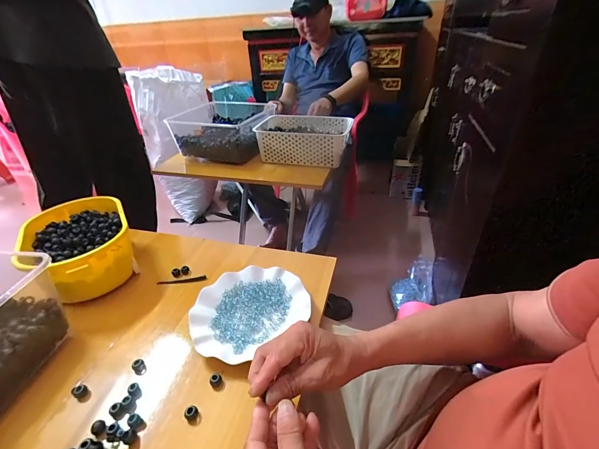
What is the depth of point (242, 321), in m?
0.478
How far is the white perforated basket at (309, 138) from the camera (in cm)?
104.9
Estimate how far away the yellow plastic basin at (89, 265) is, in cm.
58.1
